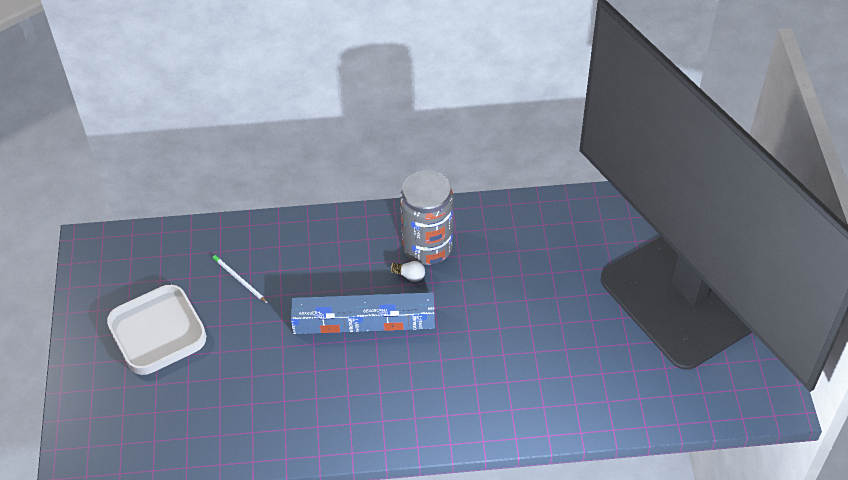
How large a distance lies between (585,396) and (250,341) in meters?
0.52

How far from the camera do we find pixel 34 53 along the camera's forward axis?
11.662 ft

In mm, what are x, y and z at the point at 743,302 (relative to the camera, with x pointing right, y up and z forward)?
(462, -90, 1907)

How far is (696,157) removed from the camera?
6.022ft

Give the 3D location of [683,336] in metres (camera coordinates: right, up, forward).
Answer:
(0.400, -0.149, 2.032)

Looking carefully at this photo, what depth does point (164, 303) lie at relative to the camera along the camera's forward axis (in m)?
2.09

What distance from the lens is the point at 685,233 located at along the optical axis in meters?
1.96

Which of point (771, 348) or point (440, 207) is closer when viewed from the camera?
point (771, 348)

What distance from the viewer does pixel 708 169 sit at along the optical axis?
182.3cm

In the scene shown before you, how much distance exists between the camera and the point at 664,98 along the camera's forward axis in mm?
1837

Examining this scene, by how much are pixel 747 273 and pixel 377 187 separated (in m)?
1.03

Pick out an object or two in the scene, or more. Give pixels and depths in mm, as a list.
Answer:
- jar [427,217]: 2026 mm
- bulb [410,270]: 2090 mm

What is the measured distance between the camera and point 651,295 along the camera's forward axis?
2.08 meters

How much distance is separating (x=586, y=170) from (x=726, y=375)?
81.7cm

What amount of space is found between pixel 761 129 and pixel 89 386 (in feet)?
3.71

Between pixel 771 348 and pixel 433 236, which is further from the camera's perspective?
pixel 433 236

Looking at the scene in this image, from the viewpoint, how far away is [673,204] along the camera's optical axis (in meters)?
1.95
